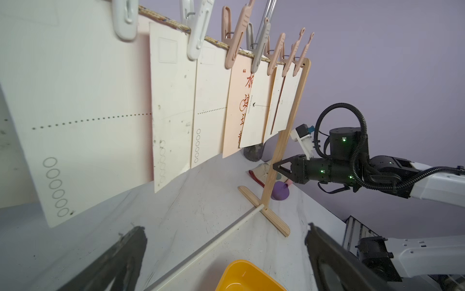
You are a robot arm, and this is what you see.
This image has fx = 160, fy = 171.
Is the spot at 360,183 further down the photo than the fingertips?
no
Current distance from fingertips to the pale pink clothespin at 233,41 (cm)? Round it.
19 cm
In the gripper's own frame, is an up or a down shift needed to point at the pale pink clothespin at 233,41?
up
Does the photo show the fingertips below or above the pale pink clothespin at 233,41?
below
